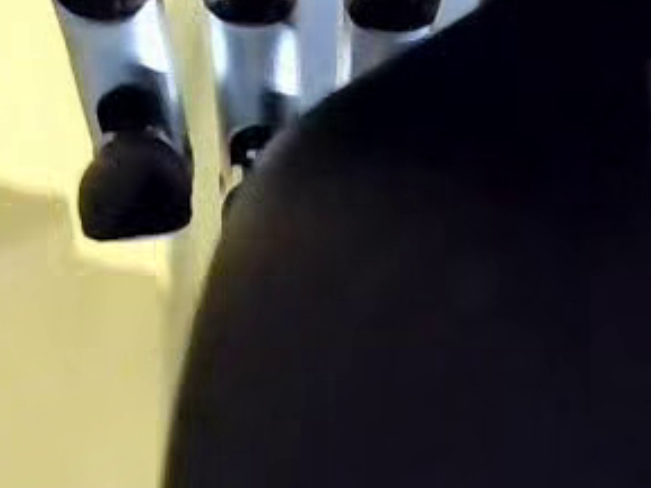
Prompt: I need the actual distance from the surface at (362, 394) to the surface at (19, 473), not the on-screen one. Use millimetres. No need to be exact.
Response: Roughly 202 mm

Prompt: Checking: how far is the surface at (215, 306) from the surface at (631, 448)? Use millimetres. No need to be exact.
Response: Roughly 38 mm

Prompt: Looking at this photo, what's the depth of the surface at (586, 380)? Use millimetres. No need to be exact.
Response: Roughly 47 mm

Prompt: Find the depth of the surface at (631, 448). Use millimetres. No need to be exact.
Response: Roughly 44 mm

